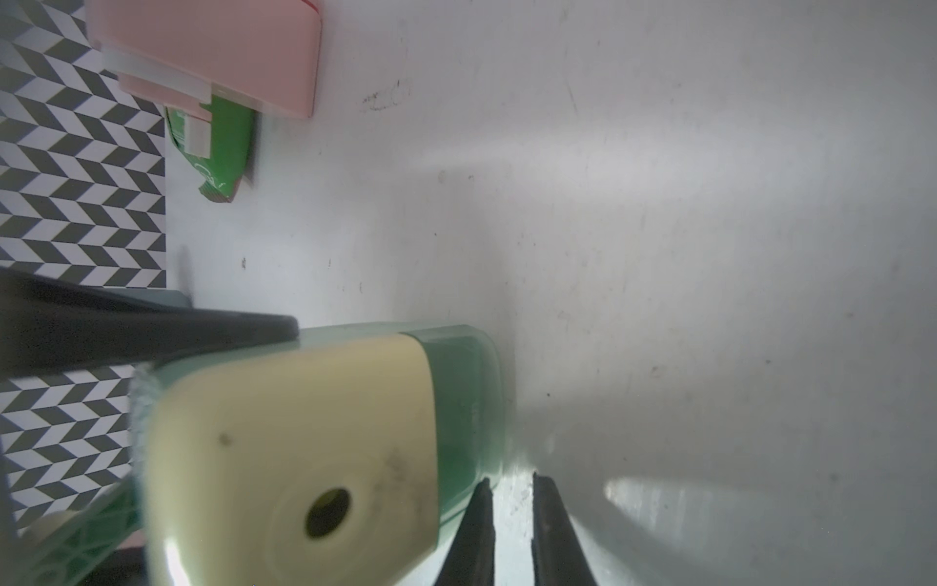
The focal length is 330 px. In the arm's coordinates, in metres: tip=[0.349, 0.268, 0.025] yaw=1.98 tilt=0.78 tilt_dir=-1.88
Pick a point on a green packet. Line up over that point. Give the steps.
Green packet: at (219, 167)
Spot straight below the gripper: (526, 471)
Error right in the image ≈ -0.227 m
Error up in the image ≈ 0.138 m
Image right, in the arm's axes = (cos(yaw), sin(yaw)) = (cos(1.98), sin(1.98)) = (-0.398, 0.917)
Image up, in the arm's axes = (-sin(yaw), cos(yaw)) = (-0.917, -0.398)
Move = error right × image right + error up × image up = -0.227 × (-0.398, 0.917) + 0.138 × (-0.917, -0.398) = (-0.036, -0.263) m
Target = tip + move = (0.349, 0.268) + (-0.036, -0.263) = (0.313, 0.005) m
Distance to move = √((-0.036)² + (-0.263)²) = 0.265 m
Already lined up (within 0.02 m)? 0.265 ≥ 0.02, so no
